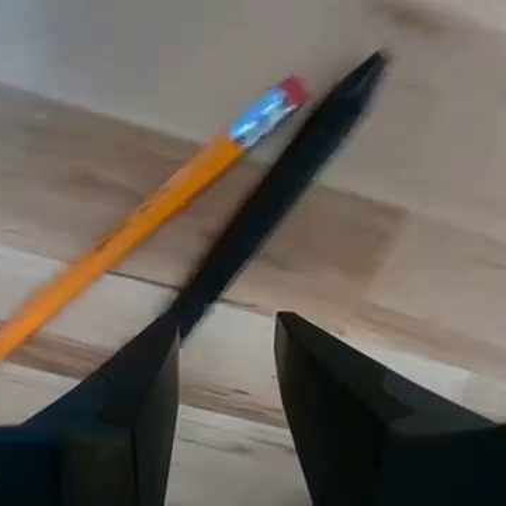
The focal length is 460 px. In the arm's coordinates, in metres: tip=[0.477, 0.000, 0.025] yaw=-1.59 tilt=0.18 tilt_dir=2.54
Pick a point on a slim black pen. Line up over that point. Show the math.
Slim black pen: pixel (273, 190)
Going straight down, the gripper lands at: (235, 281)
Gap right in the image ≈ 0.008 m
Gap up in the image ≈ 0.027 m
Image right, in the arm's axes = (cos(yaw), sin(yaw)) = (cos(-1.59), sin(-1.59)) = (-0.019, -1.000)
Image up, in the arm's axes = (-sin(yaw), cos(yaw)) = (1.000, -0.019)
Move = gap right × image right + gap up × image up = 0.008 × (-0.019, -1.000) + 0.027 × (1.000, -0.019) = (0.027, -0.009) m
New position = tip + move = (0.477, 0.000) + (0.027, -0.009) = (0.504, -0.009) m
Distance to move = √(0.027² + (-0.009)²) = 0.028 m
Already lined up (within 0.02 m)? 0.028 ≥ 0.02, so no
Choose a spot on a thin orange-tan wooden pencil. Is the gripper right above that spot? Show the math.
Thin orange-tan wooden pencil: pixel (100, 249)
Going straight down, the gripper lands at: (235, 281)
Gap right in the image ≈ -0.038 m
Gap up in the image ≈ 0.009 m
Image right, in the arm's axes = (cos(yaw), sin(yaw)) = (cos(-1.59), sin(-1.59)) = (-0.019, -1.000)
Image up, in the arm's axes = (-sin(yaw), cos(yaw)) = (1.000, -0.019)
Move = gap right × image right + gap up × image up = -0.038 × (-0.019, -1.000) + 0.009 × (1.000, -0.019) = (0.010, 0.038) m
New position = tip + move = (0.477, 0.000) + (0.010, 0.038) = (0.487, 0.038) m
Distance to move = √(0.010² + 0.038²) = 0.039 m
Lined up (within 0.02 m)? 0.039 ≥ 0.02, so no
